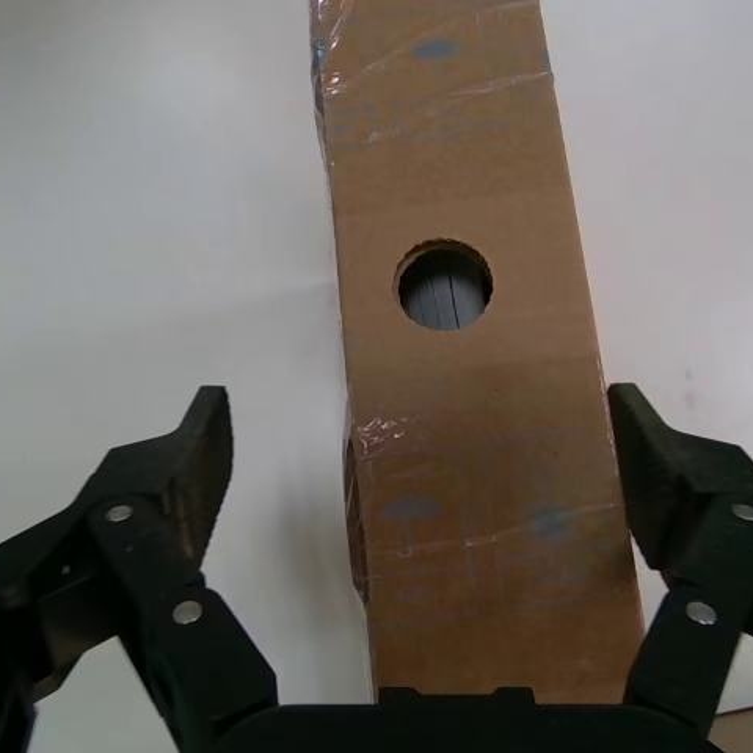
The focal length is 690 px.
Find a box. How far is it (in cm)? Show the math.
Position in the image: (490, 540)
Edges: (346, 369), (593, 331)
Apparent size = sqrt((593 - 346)^2 + (369 - 331)^2) = 250 px
Actual size ≈ 4.8 cm
Distance = focal length * actual size / apparent size = 690 * 4.8 / 250 = 13.2 cm
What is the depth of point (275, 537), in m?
0.360
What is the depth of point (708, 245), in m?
0.388
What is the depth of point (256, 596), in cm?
35.4
